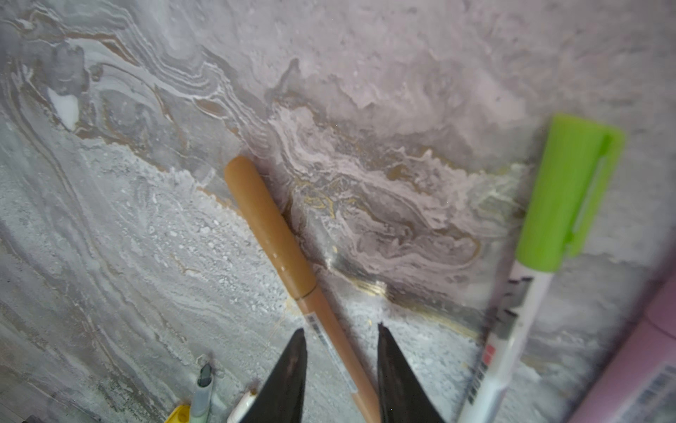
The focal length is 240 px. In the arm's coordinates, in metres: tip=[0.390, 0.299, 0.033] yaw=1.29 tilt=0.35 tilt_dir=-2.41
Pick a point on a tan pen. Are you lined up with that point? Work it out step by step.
Tan pen: at (329, 329)
Spot straight below the gripper: (348, 313)
Offset right in the image: about -0.007 m
Offset up in the image: about -0.004 m
Image right, in the arm's axes = (cos(yaw), sin(yaw)) = (cos(1.29), sin(1.29)) = (0.277, 0.961)
Image up, in the arm's axes = (-sin(yaw), cos(yaw)) = (-0.961, 0.277)
Move = offset right * image right + offset up * image up = -0.007 * (0.277, 0.961) + (-0.004) * (-0.961, 0.277) = (0.002, -0.008) m
Goal = tip + move = (0.390, 0.299) + (0.002, -0.008) = (0.392, 0.291) m
Length of the move = sqrt(0.002^2 + (-0.008)^2) = 0.008 m
Lined up (within 0.02 m)? 0.008 < 0.02, so yes
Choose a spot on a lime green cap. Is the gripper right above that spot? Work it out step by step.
Lime green cap: at (570, 197)
Spot straight below the gripper: (348, 313)
Offset right in the image: about 0.064 m
Offset up in the image: about 0.059 m
Image right, in the arm's axes = (cos(yaw), sin(yaw)) = (cos(1.29), sin(1.29)) = (0.277, 0.961)
Image up, in the arm's axes = (-sin(yaw), cos(yaw)) = (-0.961, 0.277)
Move = offset right * image right + offset up * image up = 0.064 * (0.277, 0.961) + 0.059 * (-0.961, 0.277) = (-0.039, 0.078) m
Goal = tip + move = (0.390, 0.299) + (-0.039, 0.078) = (0.351, 0.377) m
Length of the move = sqrt((-0.039)^2 + 0.078^2) = 0.087 m
Lined up (within 0.02 m)? 0.087 >= 0.02, so no
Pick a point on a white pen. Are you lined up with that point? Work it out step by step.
White pen: at (505, 341)
Spot straight below the gripper: (348, 313)
Offset right in the image: about 0.058 m
Offset up in the image: about 0.011 m (measured parallel to the ground, though from here the point appears below the landing spot)
Image right, in the arm's axes = (cos(yaw), sin(yaw)) = (cos(1.29), sin(1.29)) = (0.277, 0.961)
Image up, in the arm's axes = (-sin(yaw), cos(yaw)) = (-0.961, 0.277)
Move = offset right * image right + offset up * image up = 0.058 * (0.277, 0.961) + 0.011 * (-0.961, 0.277) = (0.005, 0.059) m
Goal = tip + move = (0.390, 0.299) + (0.005, 0.059) = (0.395, 0.358) m
Length of the move = sqrt(0.005^2 + 0.059^2) = 0.059 m
Lined up (within 0.02 m)? 0.059 >= 0.02, so no
